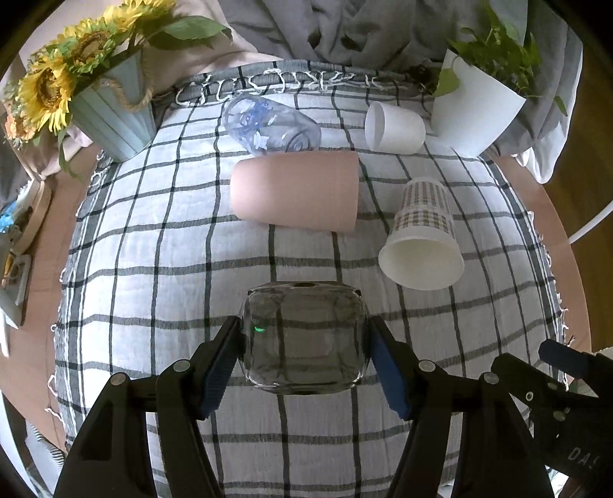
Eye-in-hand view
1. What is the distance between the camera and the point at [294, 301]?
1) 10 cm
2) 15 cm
1) 10 cm
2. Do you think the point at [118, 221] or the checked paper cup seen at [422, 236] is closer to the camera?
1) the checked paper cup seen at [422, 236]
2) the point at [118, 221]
1) the checked paper cup seen at [422, 236]
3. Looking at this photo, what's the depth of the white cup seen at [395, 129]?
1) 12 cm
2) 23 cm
2) 23 cm
